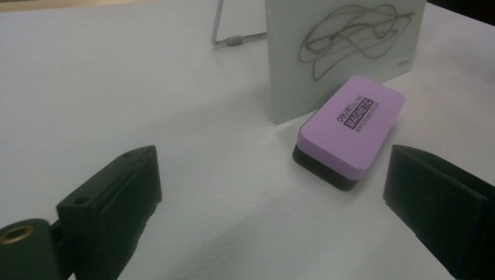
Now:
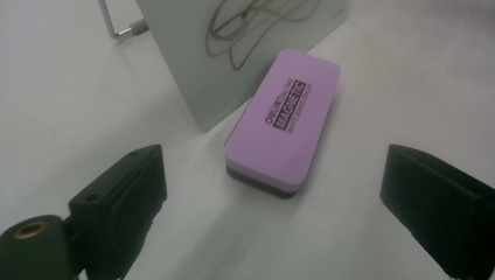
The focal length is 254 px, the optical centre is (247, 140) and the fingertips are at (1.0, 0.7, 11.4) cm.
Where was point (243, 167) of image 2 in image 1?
[314, 147]
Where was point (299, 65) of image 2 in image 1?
[368, 88]
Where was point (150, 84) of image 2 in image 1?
[235, 81]
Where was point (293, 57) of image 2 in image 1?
[364, 81]
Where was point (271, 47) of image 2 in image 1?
[345, 71]
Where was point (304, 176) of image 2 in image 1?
[368, 165]
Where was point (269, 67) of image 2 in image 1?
[341, 85]
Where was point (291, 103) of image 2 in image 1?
[360, 112]
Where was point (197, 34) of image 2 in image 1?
[296, 40]
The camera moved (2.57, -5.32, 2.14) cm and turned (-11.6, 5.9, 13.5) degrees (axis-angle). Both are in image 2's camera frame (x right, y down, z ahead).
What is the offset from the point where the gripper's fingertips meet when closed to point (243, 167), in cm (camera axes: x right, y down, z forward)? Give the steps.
Same point in image 1: (314, 147)
Lens distortion: small
Corrected for the turn = (314, 147) rotated by (11.6, -5.9, -13.5) degrees = (282, 83)
Disparity in y = 83 - 167 = -84 px
Pixels from centre = 83 - 140 = -57 px
Depth = (focal length * move down - pixels from centre * move ahead) / disparity = (254 * (-5.32) - (-57) * 2.14) / (-84) = (-1351.28 - (-121.98)) / (-84) = -1229.3 / (-84) = 14.6 cm
Right of the camera = (x - centre x) * depth / focal length = (243 - 247) * 14.6 / 254 = -0.2 cm
Down from the camera = (y - centre y) * depth / focal length = (167 - 140) * 14.6 / 254 = 1.6 cm
Offset = (right, down, depth) - fingertips = (-0.2, 1.6, 14.6) - (1.0, 0.7, 11.4) = (-1.2, 0.9, 3.2) cm
Would closing now pinch that exact spot? no
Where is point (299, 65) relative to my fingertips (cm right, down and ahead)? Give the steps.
Same point in image 1: (368, 88)
Lens distortion: small
Corrected for the turn = (368, 88) rotated by (11.6, -5.9, -13.5) degrees = (323, 10)
Disparity in y = 10 - 65 = -55 px
Pixels from centre = 10 - 140 = -130 px
Depth = (focal length * move down - pixels from centre * move ahead) / disparity = (254 * (-5.32) - (-130) * 2.14) / (-55) = (-1351.28 - (-278.2)) / (-55) = -1073.08 / (-55) = 19.5 cm
Right of the camera = (x - centre x) * depth / focal length = (299 - 247) * 19.5 / 254 = 4.0 cm
Down from the camera = (y - centre y) * depth / focal length = (65 - 140) * 19.5 / 254 = -5.8 cm
Offset = (right, down, depth) - fingertips = (4.0, -5.8, 19.5) - (1.0, 0.7, 11.4) = (3.0, -6.5, 8.1) cm
Would closing now pinch that exact spot? no
